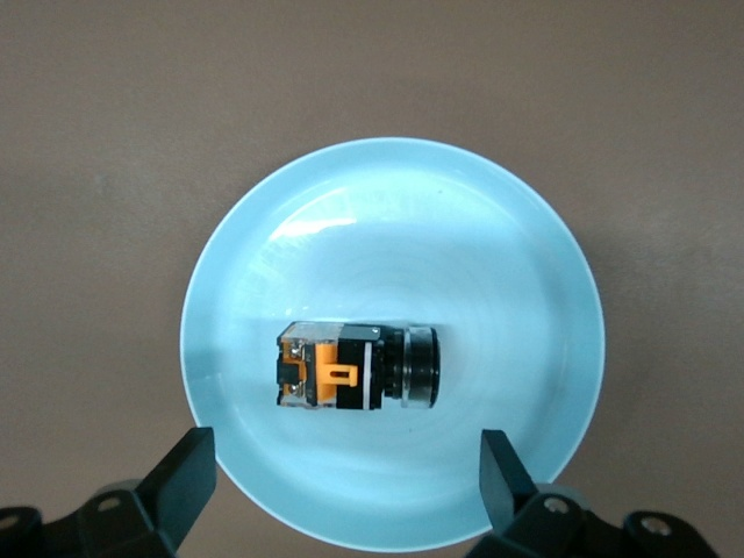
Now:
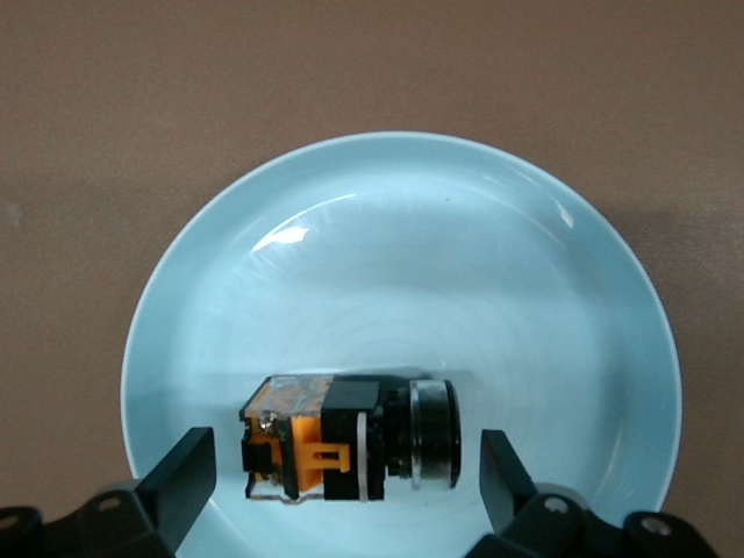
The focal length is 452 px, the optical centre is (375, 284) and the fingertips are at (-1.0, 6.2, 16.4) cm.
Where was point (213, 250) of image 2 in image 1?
[257, 220]
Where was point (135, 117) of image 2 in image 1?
[200, 114]
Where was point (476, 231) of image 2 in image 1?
[460, 218]
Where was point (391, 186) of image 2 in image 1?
[397, 179]
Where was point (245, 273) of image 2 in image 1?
[280, 240]
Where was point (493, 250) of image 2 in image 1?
[474, 234]
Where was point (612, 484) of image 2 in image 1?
[550, 419]
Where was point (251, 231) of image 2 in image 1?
[286, 208]
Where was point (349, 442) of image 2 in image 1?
[358, 364]
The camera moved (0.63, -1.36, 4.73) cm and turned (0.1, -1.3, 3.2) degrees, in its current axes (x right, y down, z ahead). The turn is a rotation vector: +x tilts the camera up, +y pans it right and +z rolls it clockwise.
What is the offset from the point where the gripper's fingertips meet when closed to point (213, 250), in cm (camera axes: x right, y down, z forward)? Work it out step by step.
Same point in image 1: (257, 220)
Lens distortion: small
Corrected for the turn = (257, 220) rotated by (-0.1, 1.3, -3.2) degrees = (265, 228)
Disparity in x = 265 - 213 = 52 px
Pixels from centre = 265 - 375 = -110 px
Depth = (focal length × move right - pixels from centre × move ahead) / disparity = (452 × 0.63 - (-110) × 4.73) / 52 = (284.76 - (-520.3)) / 52 = 805.06 / 52 = 15.5 cm
Right of the camera = (x - centre x) × depth / focal length = (213 - 375) × 15.5 / 452 = -5.6 cm
Down from the camera = (y - centre y) × depth / focal length = (250 - 284) × 15.5 / 452 = -1.2 cm
Offset = (right, down, depth) - fingertips = (-5.6, -1.2, 15.5) - (-1.0, 6.2, 16.4) = (-4.6, -7.4, -0.9) cm
If I closed now, would that point be between the fingertips? no
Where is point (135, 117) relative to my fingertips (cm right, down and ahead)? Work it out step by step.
Same point in image 1: (200, 114)
Lens distortion: small
Corrected for the turn = (200, 114) rotated by (-0.1, 1.3, -3.2) degrees = (203, 126)
Disparity in x = 203 - 135 = 68 px
Pixels from centre = 203 - 375 = -172 px
Depth = (focal length × move right - pixels from centre × move ahead) / disparity = (452 × 0.63 - (-172) × 4.73) / 68 = (284.76 - (-813.56)) / 68 = 1098.32 / 68 = 16.2 cm
Right of the camera = (x - centre x) × depth / focal length = (135 - 375) × 16.2 / 452 = -8.6 cm
Down from the camera = (y - centre y) × depth / focal length = (117 - 284) × 16.2 / 452 = -6.0 cm
Offset = (right, down, depth) - fingertips = (-8.6, -6.0, 16.2) - (-1.0, 6.2, 16.4) = (-7.6, -12.2, -0.2) cm
If I closed now, would that point be between the fingertips? no
